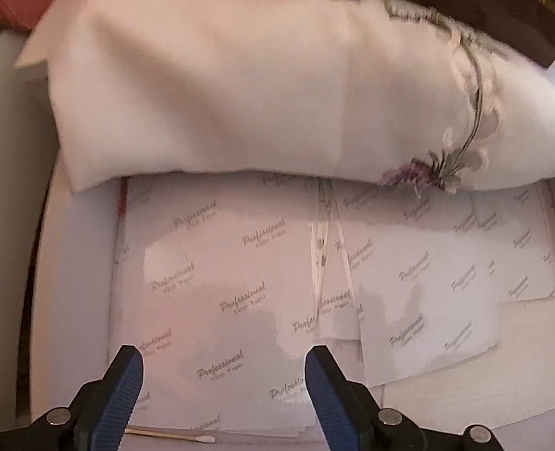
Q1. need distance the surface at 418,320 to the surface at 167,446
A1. 19.8 cm

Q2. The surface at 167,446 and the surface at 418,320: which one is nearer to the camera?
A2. the surface at 167,446

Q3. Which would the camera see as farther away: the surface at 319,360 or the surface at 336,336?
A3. the surface at 336,336

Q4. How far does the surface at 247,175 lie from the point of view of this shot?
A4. 23.4 cm

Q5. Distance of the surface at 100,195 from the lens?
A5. 19.7 cm

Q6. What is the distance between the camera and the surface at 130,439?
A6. 17.7 cm

